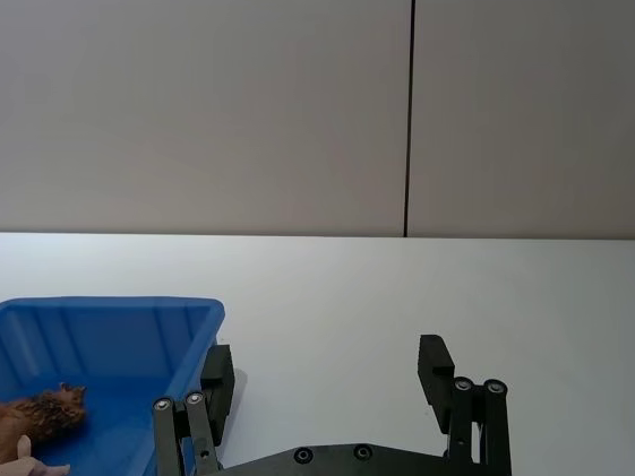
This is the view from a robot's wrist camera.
Check: the spot at 525,335 nearer than 20 centimetres to camera? -> No
How far is the spot at 122,199 from me, looking through this camera? -> About 59.9 centimetres
Which of these two is further from the camera: the spot at 263,150, the spot at 378,3? -> The spot at 263,150
Camera-to-spot at 387,384 range? -> About 34.2 centimetres
